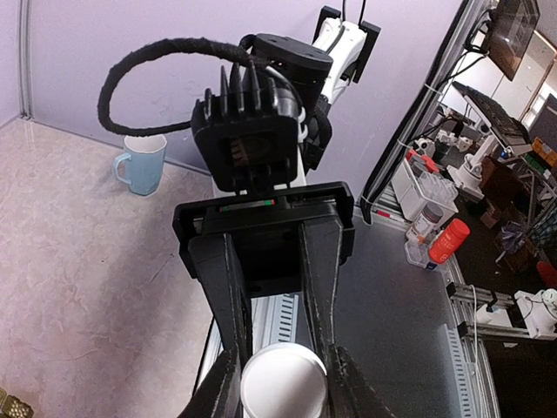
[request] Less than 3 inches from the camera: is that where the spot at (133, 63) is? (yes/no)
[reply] no
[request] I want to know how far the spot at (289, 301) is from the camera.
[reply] roughly 19.7 inches
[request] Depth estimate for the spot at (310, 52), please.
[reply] roughly 7.4 inches
